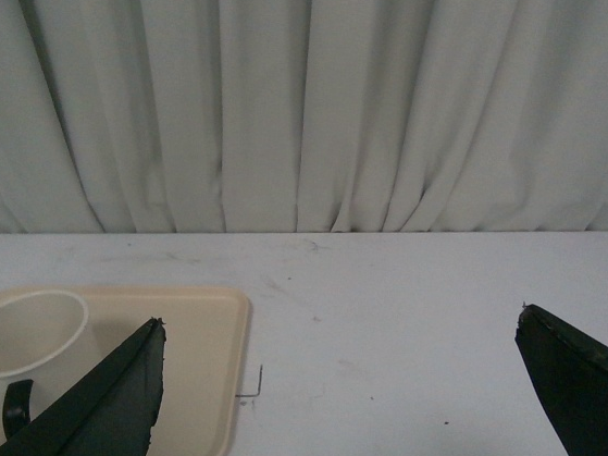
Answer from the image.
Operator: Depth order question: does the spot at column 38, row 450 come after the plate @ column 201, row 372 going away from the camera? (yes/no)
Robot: no
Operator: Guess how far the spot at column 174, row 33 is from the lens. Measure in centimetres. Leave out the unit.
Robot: 44.4
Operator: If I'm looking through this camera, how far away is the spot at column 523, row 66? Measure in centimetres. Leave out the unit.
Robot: 48.6
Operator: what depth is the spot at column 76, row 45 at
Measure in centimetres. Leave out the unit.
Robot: 46.3
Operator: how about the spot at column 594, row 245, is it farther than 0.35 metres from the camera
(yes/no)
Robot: yes
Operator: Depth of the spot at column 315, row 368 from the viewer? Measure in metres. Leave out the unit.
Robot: 0.424
